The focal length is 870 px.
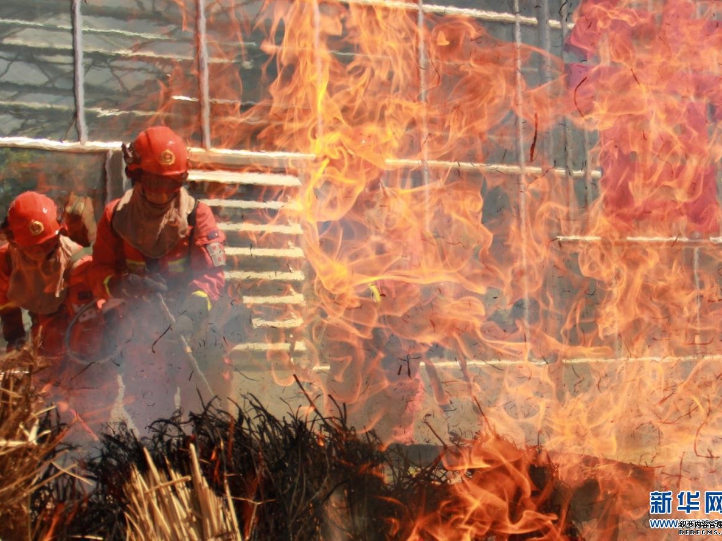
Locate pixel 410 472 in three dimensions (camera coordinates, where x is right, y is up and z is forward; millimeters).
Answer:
(217, -878, 3784)

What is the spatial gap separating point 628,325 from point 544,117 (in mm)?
2208

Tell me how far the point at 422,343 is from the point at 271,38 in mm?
2828

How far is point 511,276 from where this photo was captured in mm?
7979

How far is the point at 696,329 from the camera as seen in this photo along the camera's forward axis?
29.0 ft

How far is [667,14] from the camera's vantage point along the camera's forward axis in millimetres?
8740

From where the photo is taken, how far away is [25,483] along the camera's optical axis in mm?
2748

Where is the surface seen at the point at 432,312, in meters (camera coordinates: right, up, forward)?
(0.55, -0.32, 6.69)

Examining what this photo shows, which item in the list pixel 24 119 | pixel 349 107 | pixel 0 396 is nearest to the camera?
pixel 0 396

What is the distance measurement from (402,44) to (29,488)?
5877mm

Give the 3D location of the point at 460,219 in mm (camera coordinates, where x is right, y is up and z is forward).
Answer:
(908, 463, 7916)

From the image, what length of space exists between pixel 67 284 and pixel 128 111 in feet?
5.49

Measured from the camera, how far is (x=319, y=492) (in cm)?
317

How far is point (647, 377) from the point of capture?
821cm

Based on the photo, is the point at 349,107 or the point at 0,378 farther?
the point at 349,107

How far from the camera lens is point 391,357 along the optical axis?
6.20 meters

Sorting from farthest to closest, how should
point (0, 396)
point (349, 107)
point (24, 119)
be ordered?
point (349, 107), point (24, 119), point (0, 396)

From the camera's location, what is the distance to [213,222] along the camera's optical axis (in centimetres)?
562

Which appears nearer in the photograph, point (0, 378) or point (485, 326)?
point (0, 378)

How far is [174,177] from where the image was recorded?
5.38m

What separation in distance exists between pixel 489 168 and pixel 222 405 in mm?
3836

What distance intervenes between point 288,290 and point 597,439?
259cm

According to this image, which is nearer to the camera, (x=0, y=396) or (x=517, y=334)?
(x=0, y=396)
